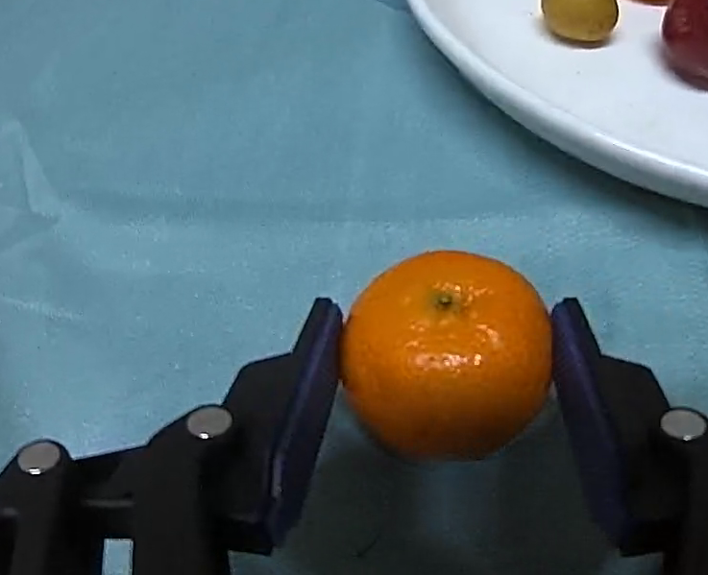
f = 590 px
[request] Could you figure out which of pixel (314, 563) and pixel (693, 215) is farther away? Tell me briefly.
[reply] Looks like pixel (693, 215).
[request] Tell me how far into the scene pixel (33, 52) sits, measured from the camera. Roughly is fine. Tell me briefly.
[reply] Estimated at 0.24 m.
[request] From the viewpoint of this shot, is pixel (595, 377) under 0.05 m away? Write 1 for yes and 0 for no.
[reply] 0
